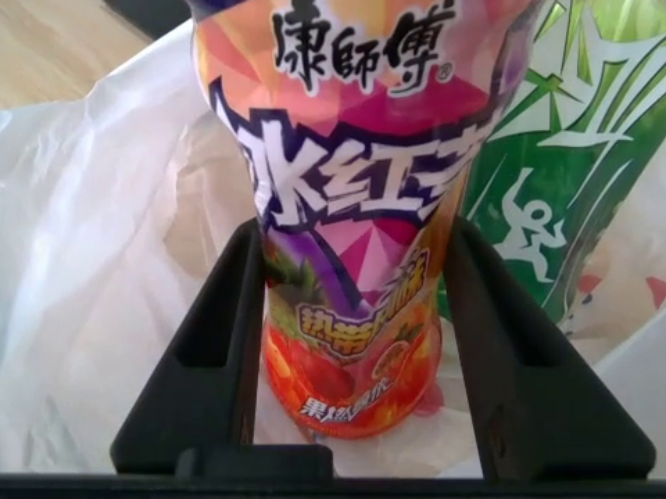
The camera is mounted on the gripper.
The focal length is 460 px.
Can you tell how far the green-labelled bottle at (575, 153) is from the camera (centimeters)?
I'd estimate 12.9 cm.
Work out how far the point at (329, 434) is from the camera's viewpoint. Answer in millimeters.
Somewhere near 150 mm.
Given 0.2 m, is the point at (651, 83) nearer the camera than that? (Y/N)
Y
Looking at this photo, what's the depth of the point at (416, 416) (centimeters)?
16.9 cm.
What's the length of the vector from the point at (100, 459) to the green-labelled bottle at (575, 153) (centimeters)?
It's about 15.8 cm.
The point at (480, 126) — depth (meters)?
I'd estimate 0.078 m.
